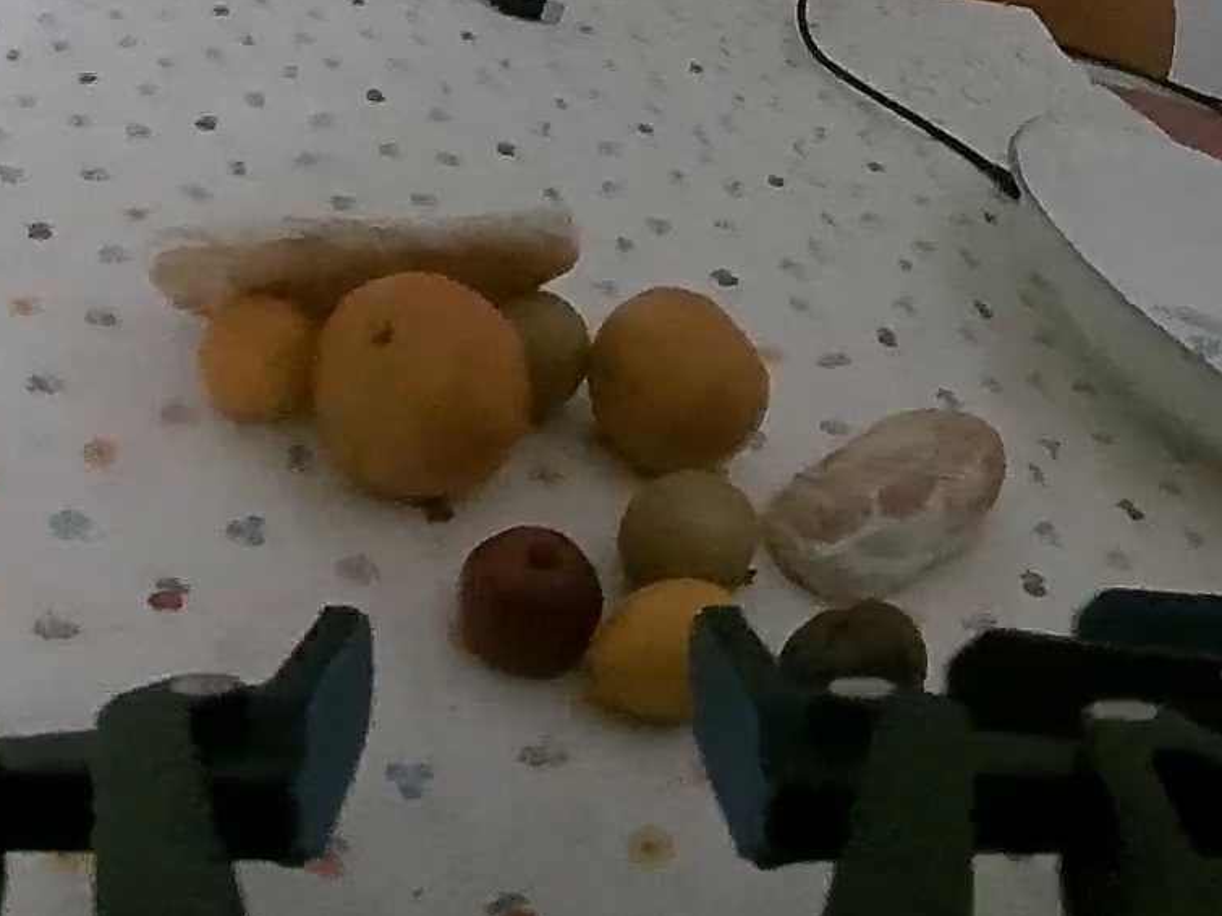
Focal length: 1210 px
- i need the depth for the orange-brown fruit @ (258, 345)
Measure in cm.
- 22.7 cm.
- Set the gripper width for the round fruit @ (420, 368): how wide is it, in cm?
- 3.9 cm.
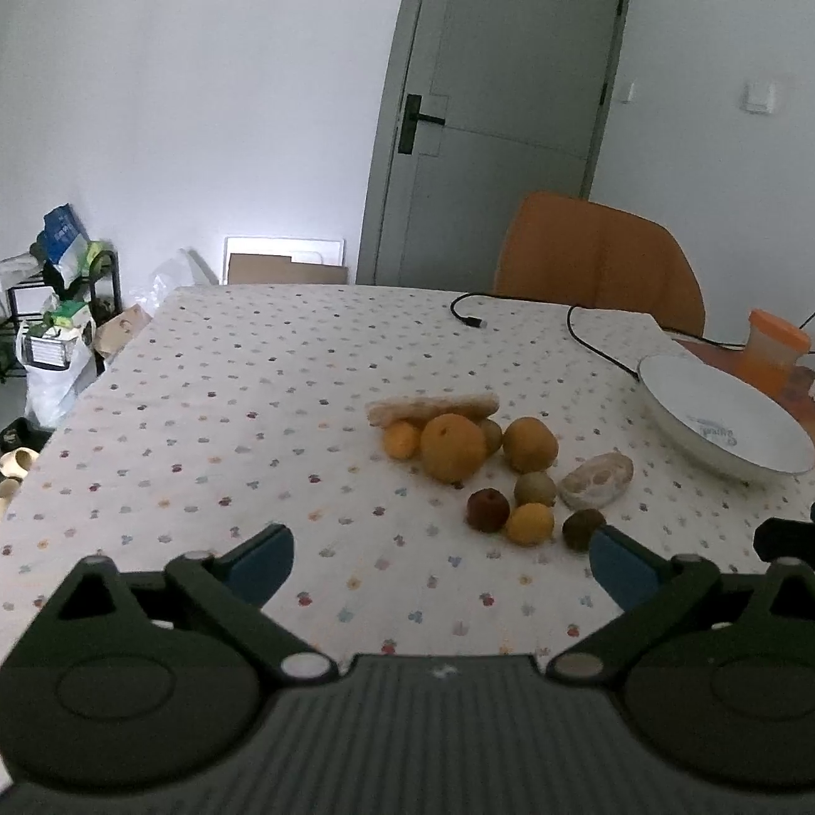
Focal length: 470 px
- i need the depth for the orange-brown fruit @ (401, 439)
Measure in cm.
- 29.2 cm.
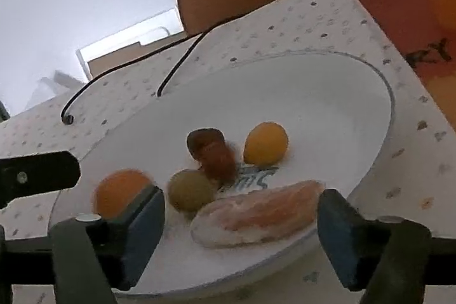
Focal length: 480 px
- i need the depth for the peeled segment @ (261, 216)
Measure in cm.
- 21.4 cm.
